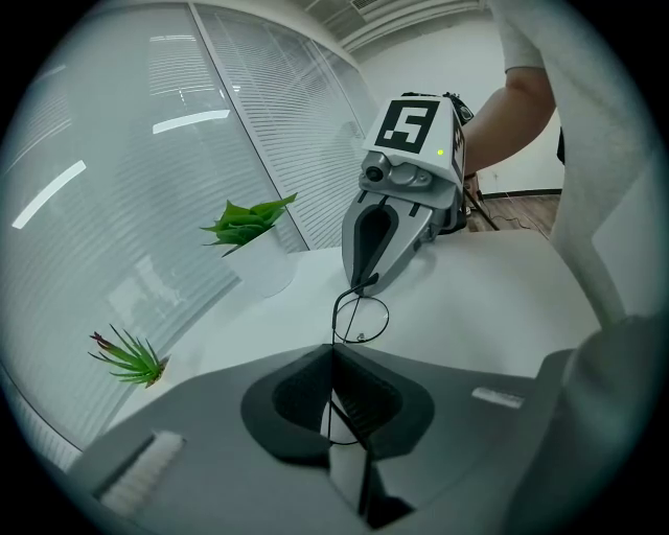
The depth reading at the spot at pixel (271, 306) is 23.5 centimeters.
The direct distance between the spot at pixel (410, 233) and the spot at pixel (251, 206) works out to 48.8 centimeters.
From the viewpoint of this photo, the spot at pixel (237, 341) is 19.1 centimeters away.
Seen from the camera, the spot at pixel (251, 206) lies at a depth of 45.0 centimeters.
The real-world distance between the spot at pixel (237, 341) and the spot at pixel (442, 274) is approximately 27.7 centimeters.
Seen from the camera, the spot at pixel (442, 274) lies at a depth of 15.6 centimeters.
